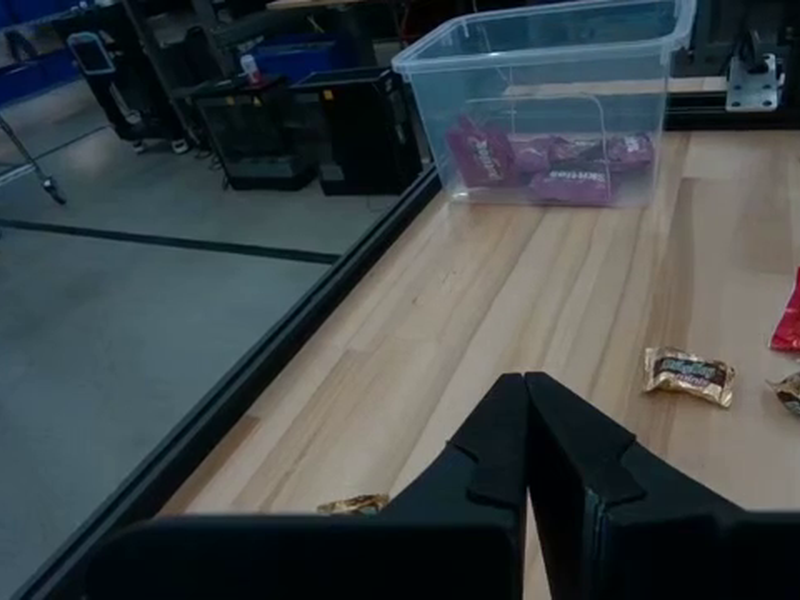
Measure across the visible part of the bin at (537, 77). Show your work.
True size ≈ 21.9 cm
Opposite edges: (417, 102), (664, 102)
Apparent size = 664 - 417 = 247 px
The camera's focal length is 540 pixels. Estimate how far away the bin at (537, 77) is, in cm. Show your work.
Distance from the camera = focal length * true size / apparent size = 540 * 21.9 / 247 = 47.9 cm
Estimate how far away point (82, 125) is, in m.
4.337
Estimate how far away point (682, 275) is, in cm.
41.1
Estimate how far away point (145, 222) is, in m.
2.881
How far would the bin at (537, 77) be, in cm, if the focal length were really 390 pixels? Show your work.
Distance from the camera = focal length * true size / apparent size = 390 * 21.9 / 247 = 34.6 cm
